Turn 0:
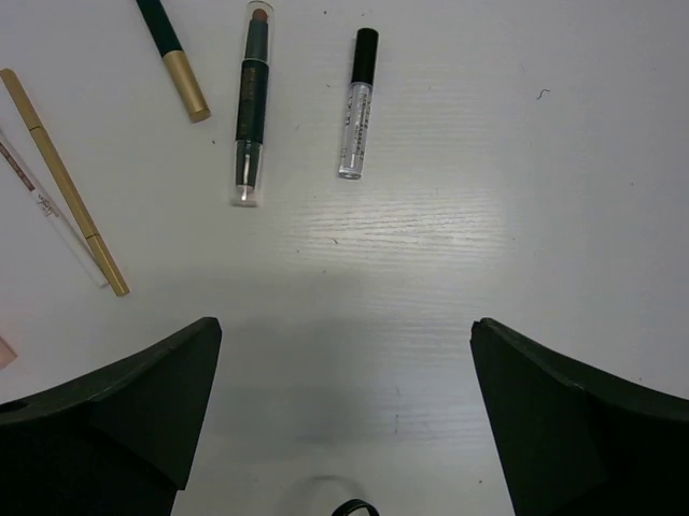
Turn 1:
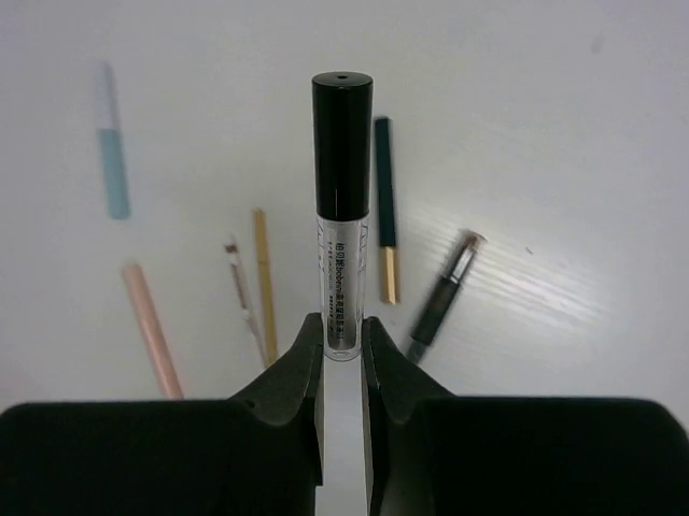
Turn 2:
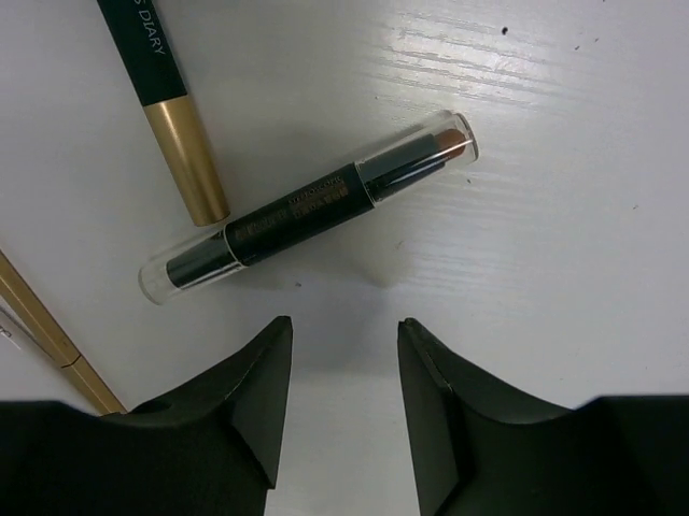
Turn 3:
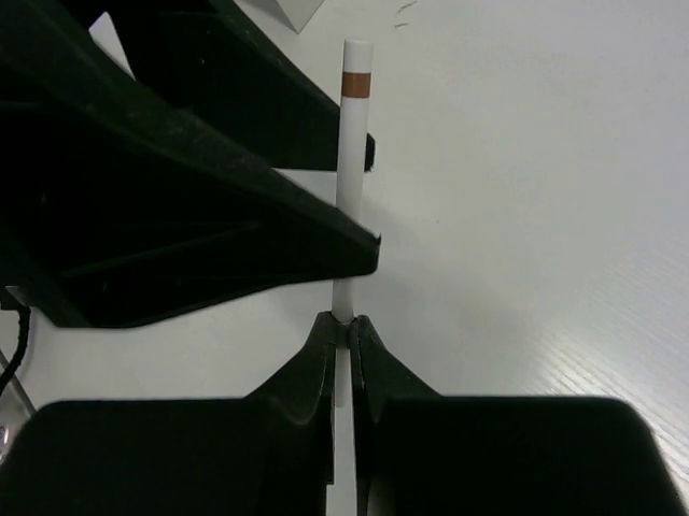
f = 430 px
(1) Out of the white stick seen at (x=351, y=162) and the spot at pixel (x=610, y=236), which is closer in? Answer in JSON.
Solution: {"answer": "white stick seen at (x=351, y=162)"}
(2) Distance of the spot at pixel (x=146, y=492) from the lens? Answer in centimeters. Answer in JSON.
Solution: {"answer_cm": 3.0}
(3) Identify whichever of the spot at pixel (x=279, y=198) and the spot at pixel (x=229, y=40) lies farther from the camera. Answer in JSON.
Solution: {"answer": "spot at pixel (x=229, y=40)"}
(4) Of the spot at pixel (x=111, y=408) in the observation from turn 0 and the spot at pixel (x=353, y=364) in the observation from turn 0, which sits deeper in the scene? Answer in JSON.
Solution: {"answer": "spot at pixel (x=353, y=364) in the observation from turn 0"}
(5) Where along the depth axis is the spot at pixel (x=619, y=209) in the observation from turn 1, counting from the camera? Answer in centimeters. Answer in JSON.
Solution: {"answer_cm": 28.4}
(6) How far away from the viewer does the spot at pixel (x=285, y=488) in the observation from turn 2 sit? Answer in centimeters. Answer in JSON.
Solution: {"answer_cm": 21.6}
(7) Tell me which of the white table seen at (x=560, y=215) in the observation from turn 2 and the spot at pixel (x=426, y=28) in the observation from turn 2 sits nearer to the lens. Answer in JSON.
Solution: {"answer": "spot at pixel (x=426, y=28) in the observation from turn 2"}
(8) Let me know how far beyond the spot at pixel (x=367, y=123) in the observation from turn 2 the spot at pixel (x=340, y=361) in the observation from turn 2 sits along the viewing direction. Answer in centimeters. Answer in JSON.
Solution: {"answer_cm": 4.3}
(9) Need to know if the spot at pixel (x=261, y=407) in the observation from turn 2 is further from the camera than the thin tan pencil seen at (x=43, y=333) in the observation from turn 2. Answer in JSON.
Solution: {"answer": false}
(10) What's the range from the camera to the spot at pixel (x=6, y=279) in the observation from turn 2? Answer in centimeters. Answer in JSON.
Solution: {"answer_cm": 15.4}
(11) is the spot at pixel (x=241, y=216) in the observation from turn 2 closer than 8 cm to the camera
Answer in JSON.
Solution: {"answer": false}
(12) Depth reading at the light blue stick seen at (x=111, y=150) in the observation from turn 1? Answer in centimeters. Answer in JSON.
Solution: {"answer_cm": 33.2}
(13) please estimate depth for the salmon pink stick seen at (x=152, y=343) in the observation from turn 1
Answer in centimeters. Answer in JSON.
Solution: {"answer_cm": 33.2}
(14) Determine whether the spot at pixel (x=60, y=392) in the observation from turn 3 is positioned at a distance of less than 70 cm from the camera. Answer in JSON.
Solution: {"answer": true}
